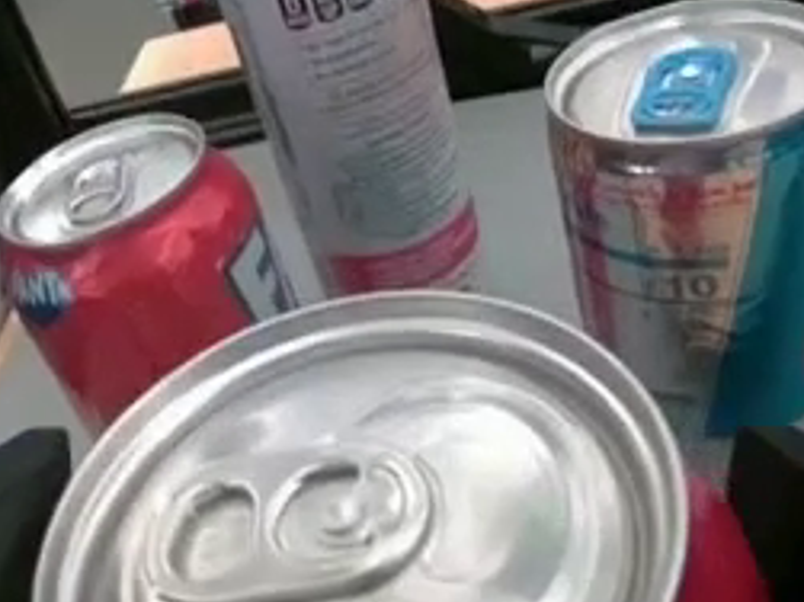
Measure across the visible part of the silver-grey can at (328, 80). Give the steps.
True size: about 5.4 cm
Endpoints: (253, 99), (437, 54)
Apparent size = sqrt((437 - 253)^2 + (99 - 54)^2) = 189 px
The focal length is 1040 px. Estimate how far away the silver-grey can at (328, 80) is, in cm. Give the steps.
Depth = focal length * true size / apparent size = 1040 * 5.4 / 189 = 29.7 cm
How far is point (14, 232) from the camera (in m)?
0.245
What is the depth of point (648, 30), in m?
0.203
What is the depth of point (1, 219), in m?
0.250
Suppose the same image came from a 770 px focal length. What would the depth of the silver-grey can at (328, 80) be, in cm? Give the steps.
Depth = focal length * true size / apparent size = 770 * 5.4 / 189 = 22.0 cm
